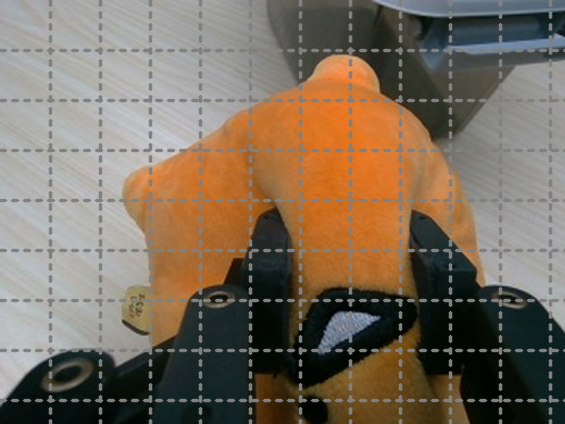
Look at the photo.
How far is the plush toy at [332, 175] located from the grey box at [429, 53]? 0.135 meters
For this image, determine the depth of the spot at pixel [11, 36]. 0.321 meters
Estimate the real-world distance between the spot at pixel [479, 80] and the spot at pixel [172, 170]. 0.214 meters
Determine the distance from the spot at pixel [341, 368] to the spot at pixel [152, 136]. 0.241 meters
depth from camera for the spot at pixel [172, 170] 0.139 meters
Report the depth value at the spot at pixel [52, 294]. 0.210 meters
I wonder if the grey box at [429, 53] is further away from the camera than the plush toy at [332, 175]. yes
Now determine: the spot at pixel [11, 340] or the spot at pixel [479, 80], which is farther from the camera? the spot at pixel [479, 80]
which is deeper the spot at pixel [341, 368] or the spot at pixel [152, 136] the spot at pixel [152, 136]
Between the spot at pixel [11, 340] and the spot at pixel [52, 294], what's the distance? 0.026 meters
